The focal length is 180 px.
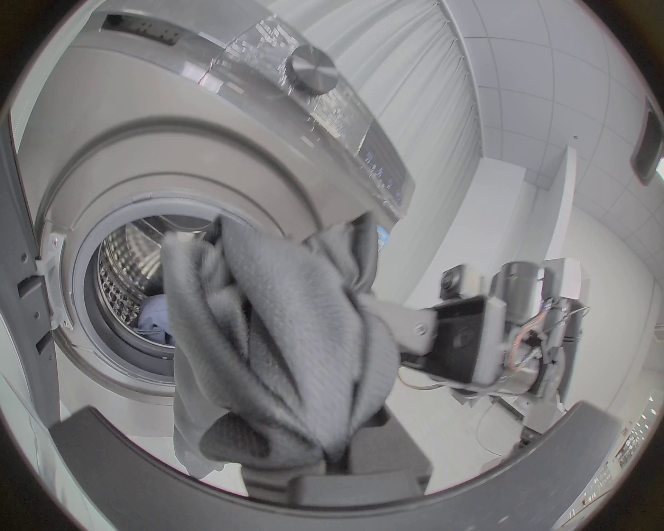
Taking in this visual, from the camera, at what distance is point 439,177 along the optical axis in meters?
1.387

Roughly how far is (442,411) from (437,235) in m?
1.793

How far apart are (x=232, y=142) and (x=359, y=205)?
19.2 centimetres

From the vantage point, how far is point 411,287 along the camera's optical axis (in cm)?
216.5

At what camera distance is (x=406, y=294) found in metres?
2.164

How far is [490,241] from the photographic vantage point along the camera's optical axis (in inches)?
69.50

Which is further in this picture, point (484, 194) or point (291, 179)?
point (484, 194)

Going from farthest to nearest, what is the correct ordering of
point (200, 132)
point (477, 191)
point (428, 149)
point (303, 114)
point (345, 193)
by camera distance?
point (477, 191) → point (428, 149) → point (345, 193) → point (303, 114) → point (200, 132)

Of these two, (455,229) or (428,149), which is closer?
(428,149)

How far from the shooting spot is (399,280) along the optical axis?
6.092 ft

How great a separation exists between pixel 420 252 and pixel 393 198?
1785 mm

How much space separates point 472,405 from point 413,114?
240.4 centimetres

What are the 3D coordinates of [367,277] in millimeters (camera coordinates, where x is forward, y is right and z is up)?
(111, 23, -8)

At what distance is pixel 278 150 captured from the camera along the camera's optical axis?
16.5 cm

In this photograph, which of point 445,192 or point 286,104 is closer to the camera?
point 286,104

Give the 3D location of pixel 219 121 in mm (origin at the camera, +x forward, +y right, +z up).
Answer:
(119, -103, 131)

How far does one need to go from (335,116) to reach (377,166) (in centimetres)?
10.0

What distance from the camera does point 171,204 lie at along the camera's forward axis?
0.430 feet

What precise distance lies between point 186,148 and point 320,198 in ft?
0.533

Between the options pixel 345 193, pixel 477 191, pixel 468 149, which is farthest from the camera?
pixel 477 191

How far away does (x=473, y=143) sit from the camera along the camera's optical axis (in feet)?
5.186

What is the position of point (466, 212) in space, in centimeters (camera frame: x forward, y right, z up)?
(200.4, 180.3, 70.6)

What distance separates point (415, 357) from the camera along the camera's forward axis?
0.101 m
